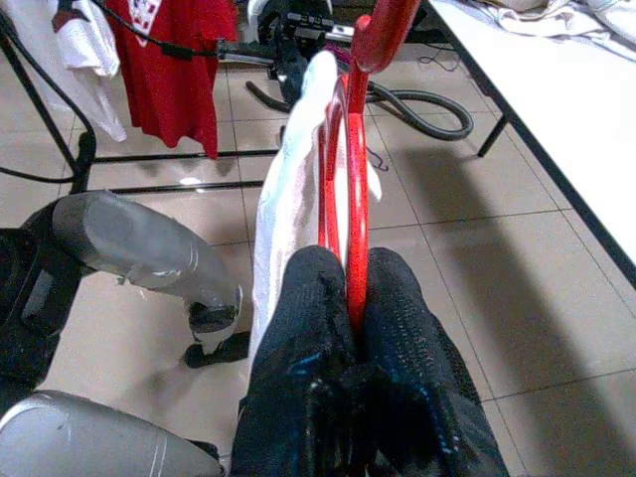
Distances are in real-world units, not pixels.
straight-line distance point (546,458) to point (345,315) = 112.1 cm.
viewer distance to point (546,458) = 91.8 cm.
depth at point (541,106) = 51.2 cm.
more distant: point (402,286) or point (631,254) = Point (631,254).
point (516,432) observed depth = 94.5 cm.
point (345,315) distance from viewpoint = 6.8 cm.
